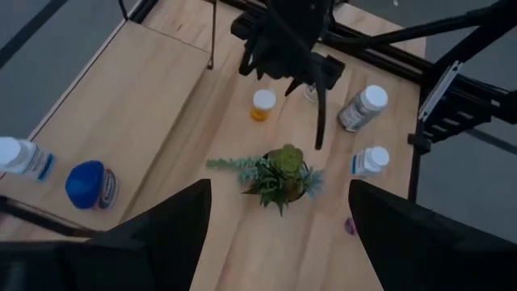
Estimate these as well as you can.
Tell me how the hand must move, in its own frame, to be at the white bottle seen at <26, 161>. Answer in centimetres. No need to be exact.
Left 34 centimetres, down 9 centimetres, forward 24 centimetres
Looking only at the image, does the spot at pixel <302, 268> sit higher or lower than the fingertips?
Lower
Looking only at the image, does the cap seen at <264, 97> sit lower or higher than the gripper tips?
Higher
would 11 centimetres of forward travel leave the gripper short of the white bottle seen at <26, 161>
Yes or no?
Yes
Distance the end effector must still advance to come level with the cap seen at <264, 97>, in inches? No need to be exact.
17 inches
